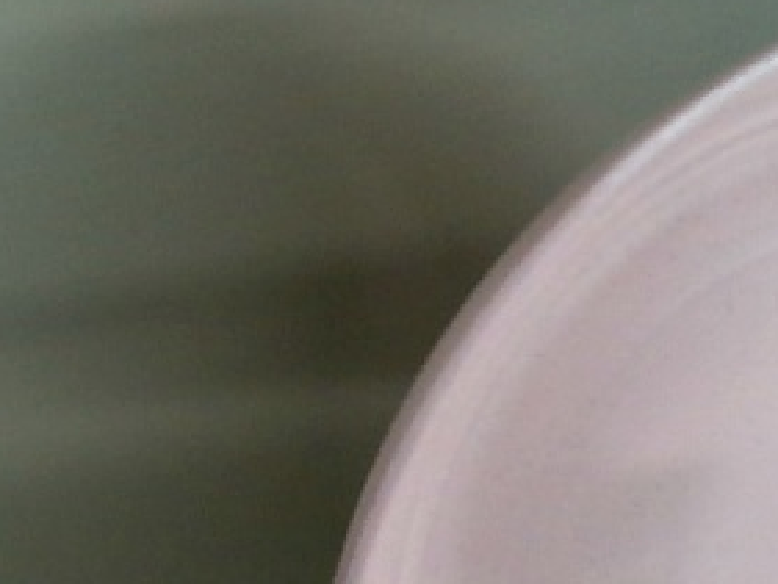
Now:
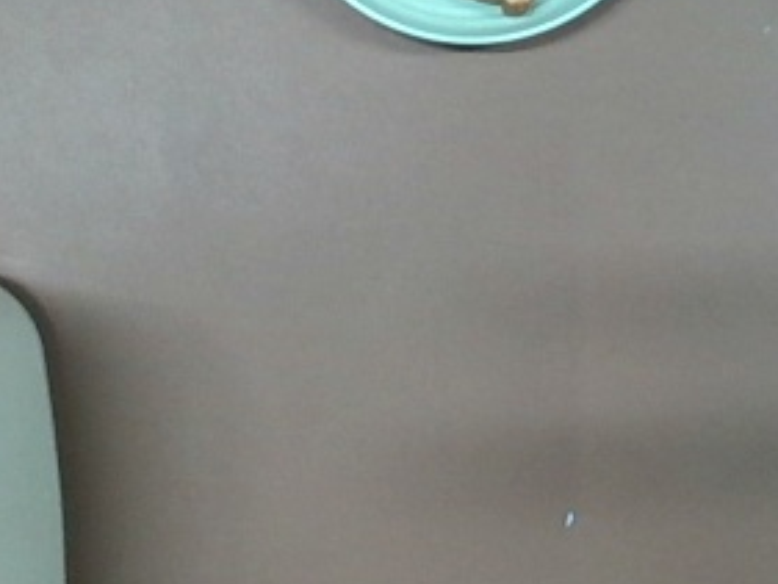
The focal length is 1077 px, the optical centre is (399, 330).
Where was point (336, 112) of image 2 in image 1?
out of view
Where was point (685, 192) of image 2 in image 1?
[528, 78]
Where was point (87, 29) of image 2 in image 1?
out of view
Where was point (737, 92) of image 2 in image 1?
out of view
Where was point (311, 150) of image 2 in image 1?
out of view
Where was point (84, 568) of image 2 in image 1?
out of view
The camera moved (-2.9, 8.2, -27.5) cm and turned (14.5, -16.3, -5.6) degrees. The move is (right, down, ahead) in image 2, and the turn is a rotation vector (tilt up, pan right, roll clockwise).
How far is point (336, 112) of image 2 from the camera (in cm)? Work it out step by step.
Match in image 1: out of view, so can't triangulate
Depth: about 54.1 cm
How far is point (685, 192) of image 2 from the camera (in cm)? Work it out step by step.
Match in image 1: (528, 78)
Lens distortion: small
Without the rotation = (528, 78) rotated by (-14.5, 16.3, 5.6) degrees = (865, 378)
Parallax in y = 378 - 192 = 186 px
Pixels from centre = 378 - 330 = 48 px
Depth = (focal length * move down - pixels from centre * move ahead) / parallax = (1077 * 8.2 - 48 * (-27.5)) / 186 = (8831.4 - (-1320)) / 186 = 10151.4 / 186 = 54.6 cm
